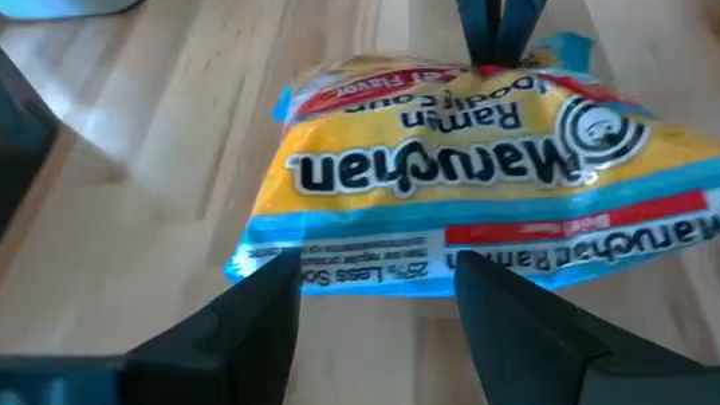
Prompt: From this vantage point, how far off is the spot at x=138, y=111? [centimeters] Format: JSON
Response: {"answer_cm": 23.1}

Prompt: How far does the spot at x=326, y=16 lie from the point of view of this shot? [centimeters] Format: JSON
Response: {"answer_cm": 24.8}

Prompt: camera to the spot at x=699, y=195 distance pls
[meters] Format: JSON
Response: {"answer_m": 0.108}

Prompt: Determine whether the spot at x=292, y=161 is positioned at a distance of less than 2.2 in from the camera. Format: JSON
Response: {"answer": false}

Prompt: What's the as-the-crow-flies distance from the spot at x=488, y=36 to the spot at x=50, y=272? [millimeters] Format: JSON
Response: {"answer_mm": 206}

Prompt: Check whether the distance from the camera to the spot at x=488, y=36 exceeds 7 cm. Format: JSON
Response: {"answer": true}

